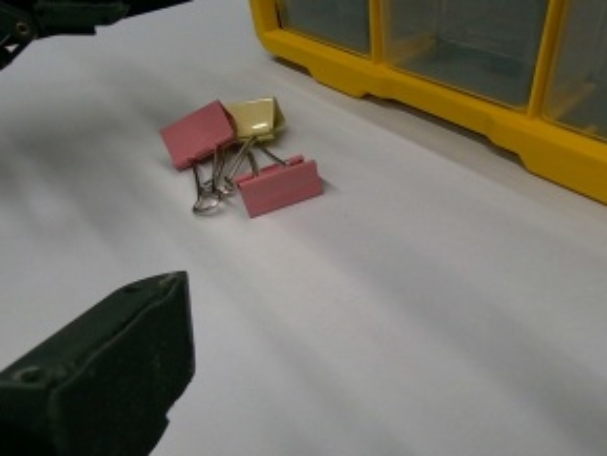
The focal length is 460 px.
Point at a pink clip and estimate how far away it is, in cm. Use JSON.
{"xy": [284, 183], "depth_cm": 24.1}
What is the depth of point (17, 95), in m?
0.382
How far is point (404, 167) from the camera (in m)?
0.267
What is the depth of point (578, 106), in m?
0.228
